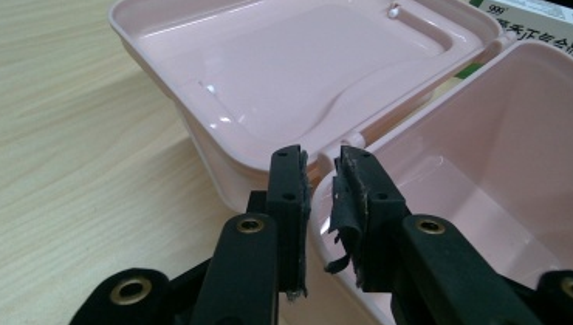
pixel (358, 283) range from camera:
8.5 cm
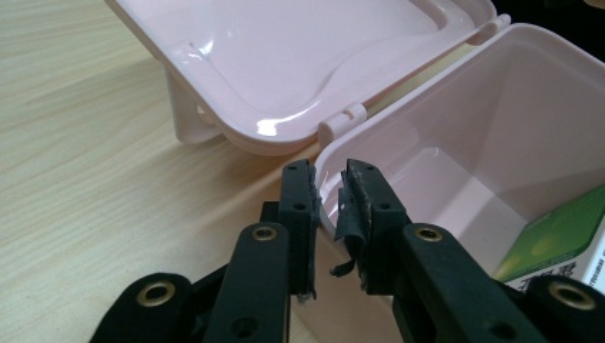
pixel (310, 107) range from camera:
14.8 cm
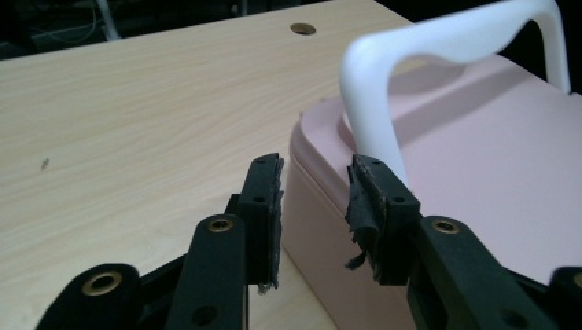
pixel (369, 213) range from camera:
8.3 cm
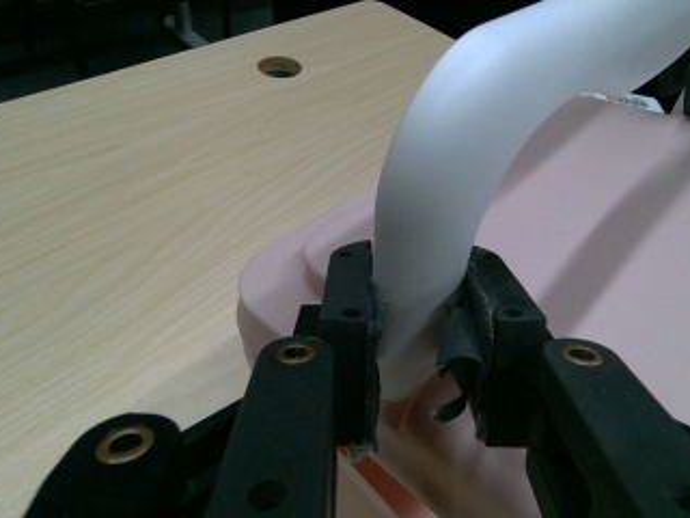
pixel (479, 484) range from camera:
8.7 cm
